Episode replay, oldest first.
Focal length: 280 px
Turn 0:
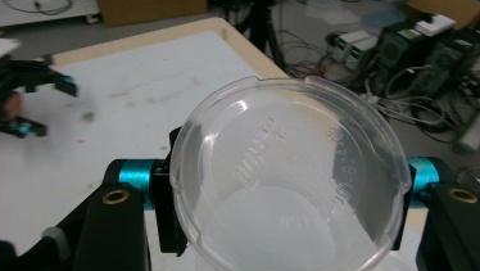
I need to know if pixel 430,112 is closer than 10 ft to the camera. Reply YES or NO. YES.
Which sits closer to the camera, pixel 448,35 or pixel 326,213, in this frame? Pixel 326,213.
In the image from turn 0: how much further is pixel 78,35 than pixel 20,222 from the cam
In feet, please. 4.8 ft.
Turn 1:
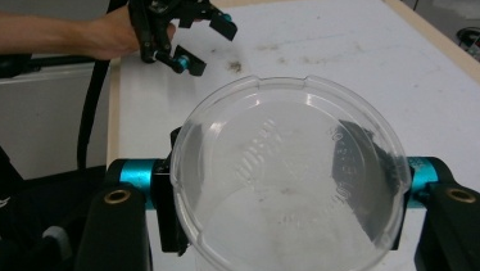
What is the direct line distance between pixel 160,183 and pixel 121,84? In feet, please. 1.2 ft.
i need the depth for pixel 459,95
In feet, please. 1.3 ft.
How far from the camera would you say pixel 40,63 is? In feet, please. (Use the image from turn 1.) 4.3 ft.
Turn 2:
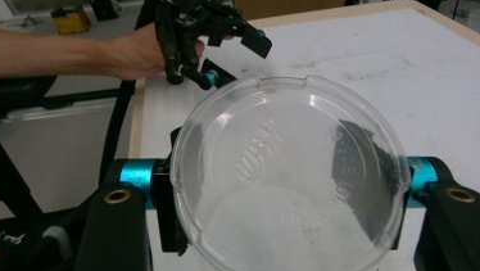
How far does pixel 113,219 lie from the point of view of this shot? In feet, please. 0.2 ft.
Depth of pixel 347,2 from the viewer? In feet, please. 6.3 ft.
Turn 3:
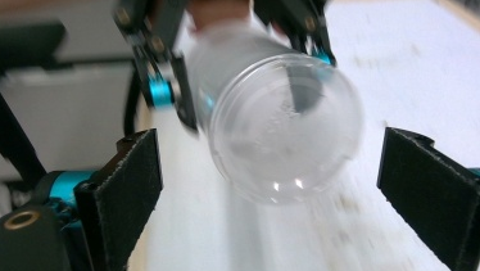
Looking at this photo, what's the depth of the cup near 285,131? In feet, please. 0.4 ft.
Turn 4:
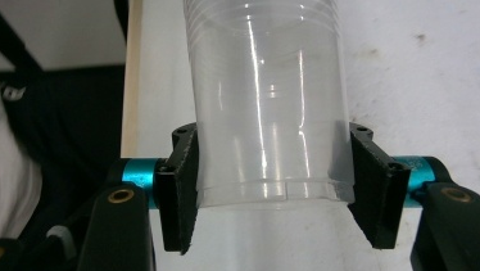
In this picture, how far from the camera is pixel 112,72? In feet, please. 1.3 ft.
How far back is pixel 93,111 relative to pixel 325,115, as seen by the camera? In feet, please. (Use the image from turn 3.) 3.6 ft.
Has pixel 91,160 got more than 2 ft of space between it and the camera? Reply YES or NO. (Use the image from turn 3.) YES.
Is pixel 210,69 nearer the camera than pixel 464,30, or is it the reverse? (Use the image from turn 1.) Pixel 210,69.
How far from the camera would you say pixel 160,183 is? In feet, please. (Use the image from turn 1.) 0.3 ft.
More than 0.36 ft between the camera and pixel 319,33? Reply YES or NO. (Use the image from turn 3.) YES.
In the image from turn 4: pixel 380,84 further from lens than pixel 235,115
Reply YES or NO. YES.
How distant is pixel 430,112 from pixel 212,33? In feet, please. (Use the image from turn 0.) 4.5 ft.
